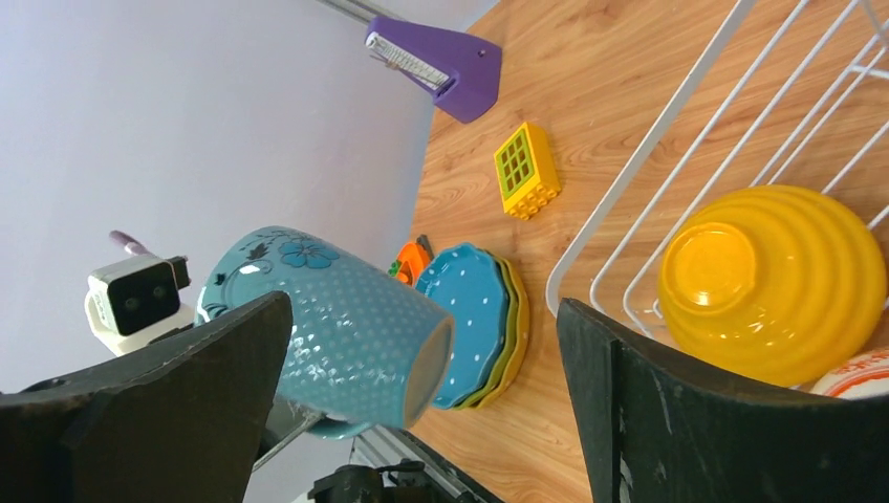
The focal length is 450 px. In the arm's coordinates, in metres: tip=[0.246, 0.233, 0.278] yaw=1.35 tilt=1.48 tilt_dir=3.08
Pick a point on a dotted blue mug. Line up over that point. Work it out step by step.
Dotted blue mug: at (371, 340)
Going straight down, the gripper lands at: (807, 389)
Gap right in the image ≈ -0.047 m
Gap up in the image ≈ 0.001 m
Image right, in the arm's axes = (cos(yaw), sin(yaw)) = (cos(1.35), sin(1.35)) = (0.219, 0.976)
Image up, in the arm's axes = (-sin(yaw), cos(yaw)) = (-0.976, 0.219)
Move = gap right × image right + gap up × image up = -0.047 × (0.219, 0.976) + 0.001 × (-0.976, 0.219) = (-0.011, -0.046) m
Target = tip + move = (0.246, 0.233) + (-0.011, -0.046) = (0.235, 0.187) m
Length of the move = √((-0.011)² + (-0.046)²) = 0.047 m
Lined up before moving (within 0.02 m)? 0.047 ≥ 0.02, so no
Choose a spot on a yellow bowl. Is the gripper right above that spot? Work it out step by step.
Yellow bowl: at (773, 278)
Going straight down, the gripper lands at: (807, 389)
Gap right in the image ≈ 0.031 m (measured parallel to the ground, though from here the point appears left of the landing spot)
Gap up in the image ≈ 0.044 m
Image right, in the arm's axes = (cos(yaw), sin(yaw)) = (cos(1.35), sin(1.35)) = (0.219, 0.976)
Image up, in the arm's axes = (-sin(yaw), cos(yaw)) = (-0.976, 0.219)
Move = gap right × image right + gap up × image up = 0.031 × (0.219, 0.976) + 0.044 × (-0.976, 0.219) = (-0.036, 0.040) m
Target = tip + move = (0.246, 0.233) + (-0.036, 0.040) = (0.210, 0.273) m
Length of the move = √((-0.036)² + 0.040²) = 0.054 m
Lined up (within 0.02 m)? 0.054 ≥ 0.02, so no
